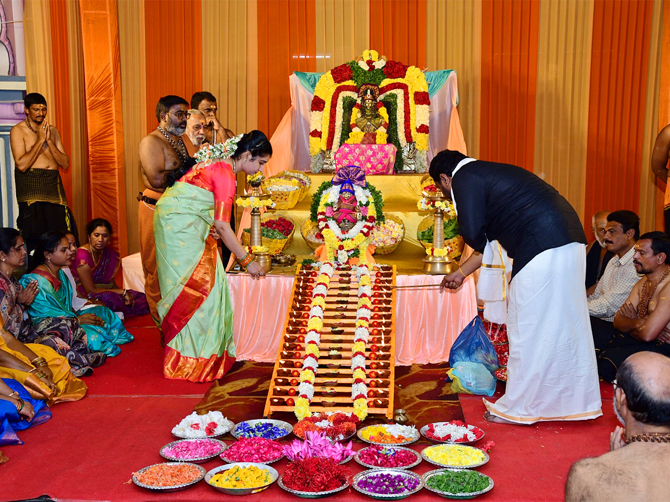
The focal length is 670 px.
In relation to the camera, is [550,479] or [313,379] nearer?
[550,479]

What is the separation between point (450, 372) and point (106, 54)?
6167 mm

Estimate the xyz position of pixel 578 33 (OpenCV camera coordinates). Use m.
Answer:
(2.99, -2.67, 8.26)

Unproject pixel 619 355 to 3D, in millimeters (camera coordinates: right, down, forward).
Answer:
(1910, 703, 4512)

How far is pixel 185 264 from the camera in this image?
478 cm

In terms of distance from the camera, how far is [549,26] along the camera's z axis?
829cm

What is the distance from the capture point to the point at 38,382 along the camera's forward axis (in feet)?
13.1

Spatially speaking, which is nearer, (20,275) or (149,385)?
(149,385)

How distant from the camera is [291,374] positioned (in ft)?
13.8

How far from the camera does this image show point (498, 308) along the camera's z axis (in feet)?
14.8

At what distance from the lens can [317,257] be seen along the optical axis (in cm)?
564

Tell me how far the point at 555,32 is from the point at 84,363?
6672 mm

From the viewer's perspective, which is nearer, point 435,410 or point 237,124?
point 435,410

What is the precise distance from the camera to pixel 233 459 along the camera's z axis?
3.31m

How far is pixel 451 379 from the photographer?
15.3 feet

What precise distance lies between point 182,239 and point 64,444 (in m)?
1.64

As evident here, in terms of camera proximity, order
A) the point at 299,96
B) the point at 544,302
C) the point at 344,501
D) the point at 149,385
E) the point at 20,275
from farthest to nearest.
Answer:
the point at 299,96, the point at 20,275, the point at 149,385, the point at 544,302, the point at 344,501

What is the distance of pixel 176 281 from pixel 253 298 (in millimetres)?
709

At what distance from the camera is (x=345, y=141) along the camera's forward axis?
7.46 metres

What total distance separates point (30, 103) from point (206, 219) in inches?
106

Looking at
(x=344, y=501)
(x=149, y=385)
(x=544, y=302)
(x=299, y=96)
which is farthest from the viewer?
(x=299, y=96)

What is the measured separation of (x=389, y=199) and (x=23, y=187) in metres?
3.58

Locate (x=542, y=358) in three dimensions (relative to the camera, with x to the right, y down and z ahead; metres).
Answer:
(1.17, 0.61, 3.79)
